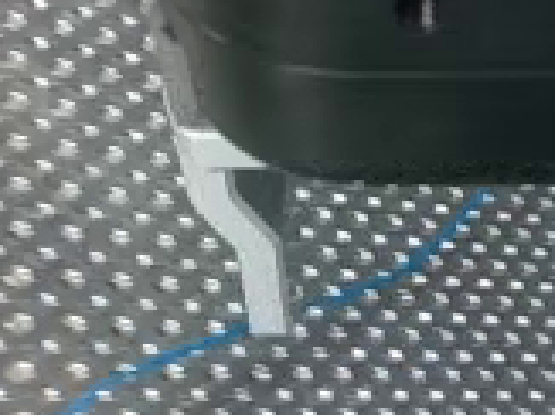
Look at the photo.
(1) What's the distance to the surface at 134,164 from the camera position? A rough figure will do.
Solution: Roughly 48cm
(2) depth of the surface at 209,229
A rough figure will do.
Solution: Roughly 48cm
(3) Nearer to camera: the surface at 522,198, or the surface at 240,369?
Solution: The surface at 240,369
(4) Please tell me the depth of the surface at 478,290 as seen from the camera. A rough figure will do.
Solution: Roughly 52cm
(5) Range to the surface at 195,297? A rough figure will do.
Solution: Roughly 46cm
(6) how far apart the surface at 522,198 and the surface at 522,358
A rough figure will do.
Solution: Roughly 9cm
